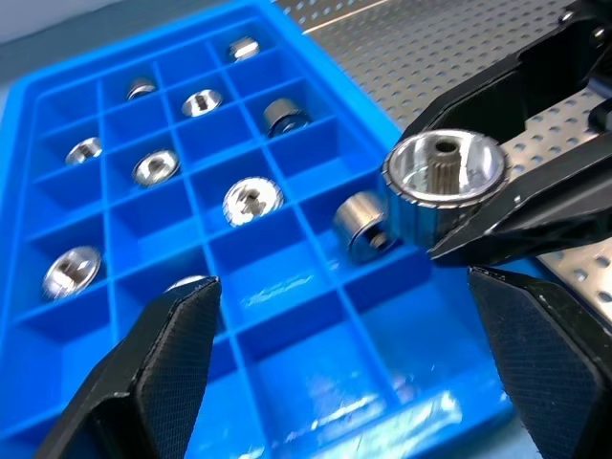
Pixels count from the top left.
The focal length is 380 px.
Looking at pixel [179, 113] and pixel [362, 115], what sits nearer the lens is pixel [362, 115].
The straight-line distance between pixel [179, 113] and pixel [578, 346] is 288 mm.
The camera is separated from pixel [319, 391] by 171 mm.
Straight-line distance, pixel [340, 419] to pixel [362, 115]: 157 mm.
